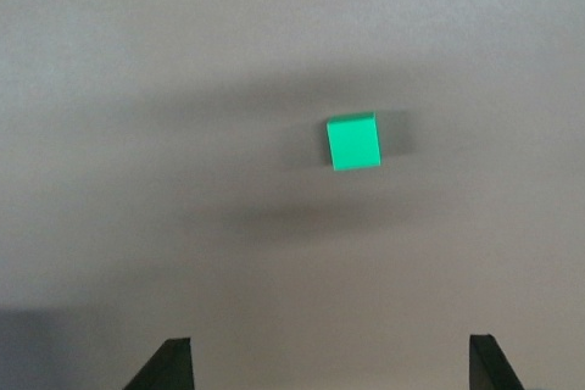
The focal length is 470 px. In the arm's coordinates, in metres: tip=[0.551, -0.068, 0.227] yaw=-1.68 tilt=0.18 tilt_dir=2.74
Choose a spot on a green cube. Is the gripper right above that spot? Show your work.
Green cube: at (352, 134)
Where the gripper would land: (360, 167)
Offset right in the picture ≈ -0.005 m
Offset up in the picture ≈ 0.033 m
Picture right, in the arm's axes = (cos(yaw), sin(yaw)) = (cos(-1.68), sin(-1.68)) = (-0.109, -0.994)
Picture up, in the arm's axes = (-sin(yaw), cos(yaw)) = (0.994, -0.109)
Move = offset right × picture right + offset up × picture up = -0.005 × (-0.109, -0.994) + 0.033 × (0.994, -0.109) = (0.033, 0.001) m
Target = tip + move = (0.551, -0.068) + (0.033, 0.001) = (0.584, -0.067) m
Distance to move = √(0.033² + 0.001²) = 0.033 m
Lined up (within 0.02 m)? 0.033 ≥ 0.02, so no
